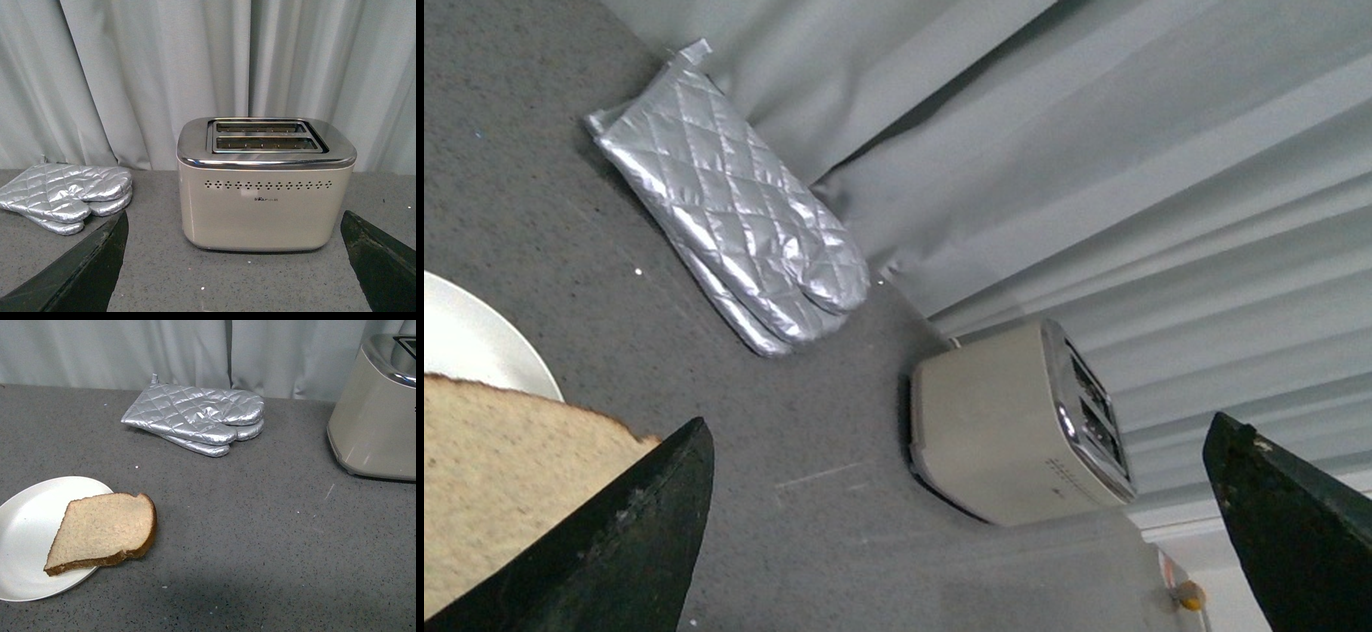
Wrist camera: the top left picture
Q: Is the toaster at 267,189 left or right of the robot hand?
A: right
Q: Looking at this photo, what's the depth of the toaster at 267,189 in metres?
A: roughly 0.343m
